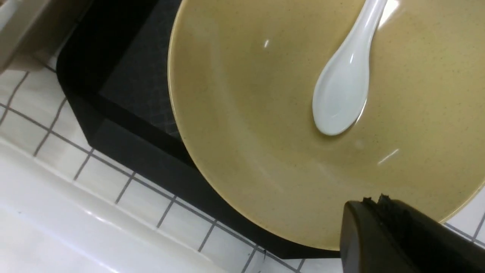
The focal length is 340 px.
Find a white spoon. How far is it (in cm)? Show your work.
Location: (340, 94)
Endpoints: (332, 135), (355, 20)
Span in pixels = √((355 - 332)² + (135 - 20)²) = 117 px
Actual span ≈ 9.0 cm
Depth = focal length × actual span / span in pixels = 340 × 9.0 / 117 = 26.2 cm
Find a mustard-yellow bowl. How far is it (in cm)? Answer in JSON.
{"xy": [265, 114], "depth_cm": 26.8}
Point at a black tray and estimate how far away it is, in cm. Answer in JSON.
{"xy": [125, 76], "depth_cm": 29.4}
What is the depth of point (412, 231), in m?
0.095
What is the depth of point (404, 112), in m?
0.256
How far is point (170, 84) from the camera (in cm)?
20.9
